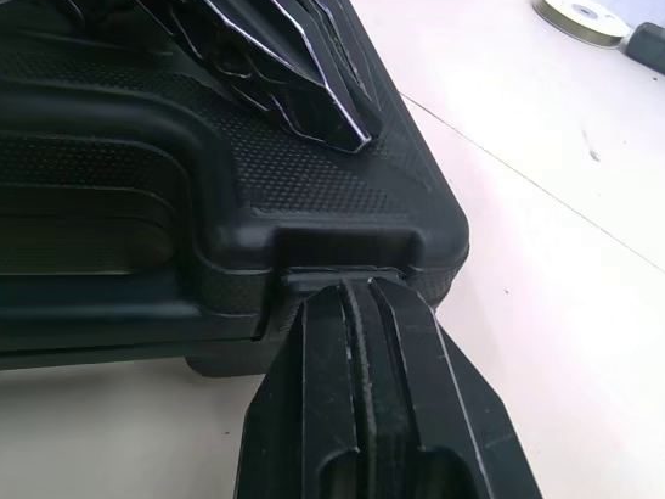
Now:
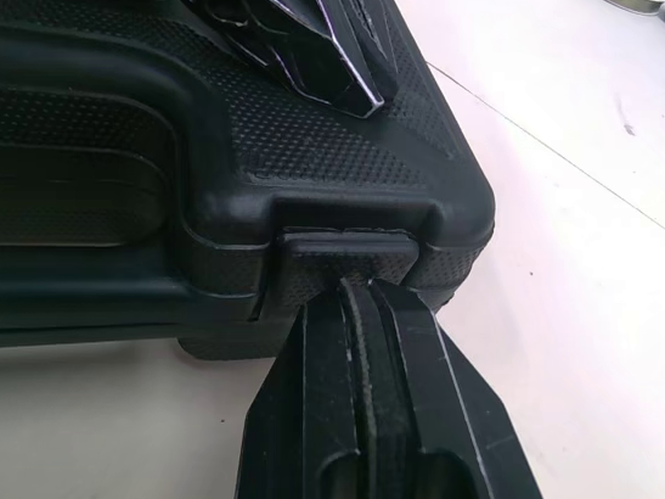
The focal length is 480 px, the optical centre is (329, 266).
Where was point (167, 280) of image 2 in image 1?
[179, 303]
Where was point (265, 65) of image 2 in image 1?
[266, 110]
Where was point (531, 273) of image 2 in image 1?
[506, 290]
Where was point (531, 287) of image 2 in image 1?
[507, 304]
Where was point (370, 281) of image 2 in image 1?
on the gripper
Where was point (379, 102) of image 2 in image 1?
[367, 139]
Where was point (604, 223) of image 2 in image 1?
[572, 243]
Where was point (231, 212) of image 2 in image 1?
[239, 241]
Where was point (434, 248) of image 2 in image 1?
[416, 269]
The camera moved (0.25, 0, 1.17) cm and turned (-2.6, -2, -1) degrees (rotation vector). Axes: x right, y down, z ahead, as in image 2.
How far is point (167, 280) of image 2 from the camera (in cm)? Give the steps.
In image 1: (179, 303)
Lens distortion: small
Corrected for the turn = (179, 303) rotated by (2.6, 2, 1) degrees = (197, 278)
Disparity in x = 197 − 167 = 30 px
Pixels from centre = 197 − 329 = -132 px
Depth = (focal length × move right − pixels from centre × move ahead) ÷ disparity = (480 × 0.25 − (-132) × 1.17) ÷ 30 = (120 − (-154.44)) ÷ 30 = 274.44 ÷ 30 = 9.1 cm
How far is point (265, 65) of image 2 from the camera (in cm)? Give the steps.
In image 1: (266, 110)
Lens distortion: small
Corrected for the turn = (266, 110) rotated by (2.6, 2, 1) degrees = (285, 85)
Disparity in x = 285 − 265 = 20 px
Pixels from centre = 285 − 329 = -44 px
Depth = (focal length × move right − pixels from centre × move ahead) ÷ disparity = (480 × 0.25 − (-44) × 1.17) ÷ 20 = (120 − (-51.48)) ÷ 20 = 171.48 ÷ 20 = 8.6 cm
